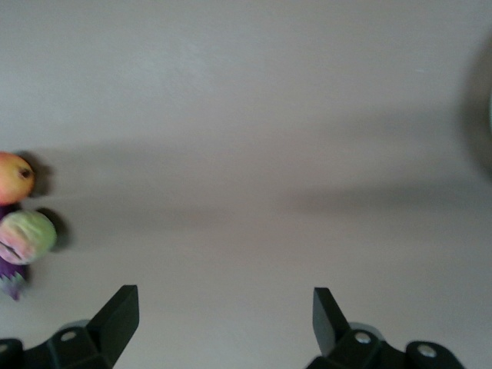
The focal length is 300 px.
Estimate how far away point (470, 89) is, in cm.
30.5
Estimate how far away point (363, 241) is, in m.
0.382
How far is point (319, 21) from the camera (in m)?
0.313
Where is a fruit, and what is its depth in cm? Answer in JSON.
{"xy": [16, 172], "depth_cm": 41.3}
